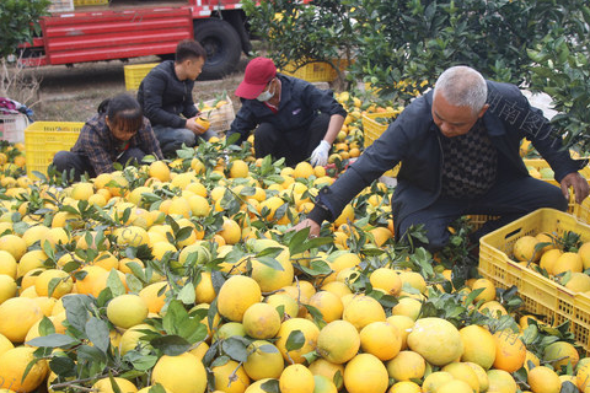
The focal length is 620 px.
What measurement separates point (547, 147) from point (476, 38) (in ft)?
5.77

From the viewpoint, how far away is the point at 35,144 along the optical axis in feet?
21.5

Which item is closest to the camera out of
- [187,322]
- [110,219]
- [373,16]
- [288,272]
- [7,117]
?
[187,322]

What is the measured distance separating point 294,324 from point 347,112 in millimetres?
5298

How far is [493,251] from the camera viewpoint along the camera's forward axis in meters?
3.59

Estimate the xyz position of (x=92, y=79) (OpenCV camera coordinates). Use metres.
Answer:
(-3.96, -2.28, 12.81)

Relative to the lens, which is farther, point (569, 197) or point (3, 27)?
point (3, 27)

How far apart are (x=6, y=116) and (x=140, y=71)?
2.76 metres

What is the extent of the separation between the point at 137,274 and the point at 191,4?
32.9ft

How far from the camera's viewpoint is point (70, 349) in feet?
6.99

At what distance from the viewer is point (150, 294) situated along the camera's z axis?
243 centimetres

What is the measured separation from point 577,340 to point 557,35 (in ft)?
9.35

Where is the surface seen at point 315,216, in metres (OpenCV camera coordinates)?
(0.13, 0.13, 3.72)

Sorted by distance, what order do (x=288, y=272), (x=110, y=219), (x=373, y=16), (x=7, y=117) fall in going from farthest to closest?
(x=7, y=117)
(x=373, y=16)
(x=110, y=219)
(x=288, y=272)

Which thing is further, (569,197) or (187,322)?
(569,197)

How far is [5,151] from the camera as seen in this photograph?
23.0 ft

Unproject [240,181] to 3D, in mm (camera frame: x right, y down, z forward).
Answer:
(-328, -87, 3868)

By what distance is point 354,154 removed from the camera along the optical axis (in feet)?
20.9

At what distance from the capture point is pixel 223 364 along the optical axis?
2161mm

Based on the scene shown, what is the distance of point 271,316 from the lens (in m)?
2.18

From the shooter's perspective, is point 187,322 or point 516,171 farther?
point 516,171

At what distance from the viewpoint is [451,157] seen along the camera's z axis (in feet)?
14.6

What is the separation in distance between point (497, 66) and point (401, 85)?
52.7 inches
